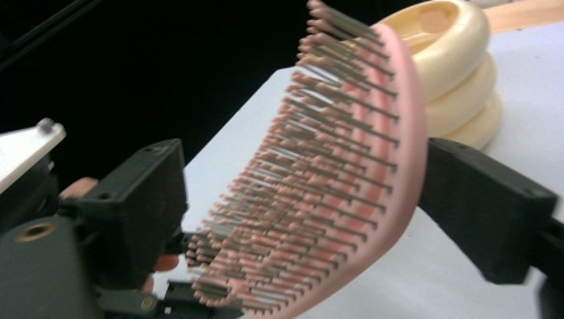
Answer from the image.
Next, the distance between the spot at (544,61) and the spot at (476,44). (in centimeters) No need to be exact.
13
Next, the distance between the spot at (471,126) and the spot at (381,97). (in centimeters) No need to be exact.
18
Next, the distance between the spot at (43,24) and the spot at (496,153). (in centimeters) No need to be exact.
111
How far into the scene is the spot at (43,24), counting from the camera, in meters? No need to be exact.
0.82
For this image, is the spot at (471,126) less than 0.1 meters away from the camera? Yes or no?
no
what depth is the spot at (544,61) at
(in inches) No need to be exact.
10
